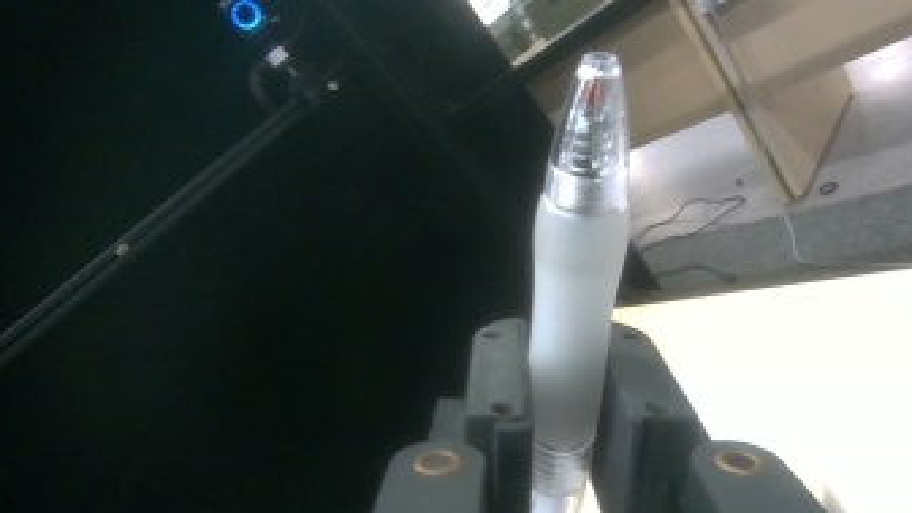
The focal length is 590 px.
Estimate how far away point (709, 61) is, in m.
1.527
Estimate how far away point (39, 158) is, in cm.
102.8
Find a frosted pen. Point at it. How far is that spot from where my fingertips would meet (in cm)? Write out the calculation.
Where the fingertips would meet: at (550, 360), depth ≈ 11.2 cm
Frosted pen: at (582, 210), depth ≈ 7.2 cm
Forward = object depth − fingertip depth = 7.2 − 11.2 = -4.0 cm
Right of the fingertips ≈ 0.1 cm
Down from the fingertips ≈ -2.1 cm
Straight-line distance = √(forward² + right² + down²) = √((-4.0)² + 0.1² + (-2.1)²) = 4.5 cm
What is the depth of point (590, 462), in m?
0.095
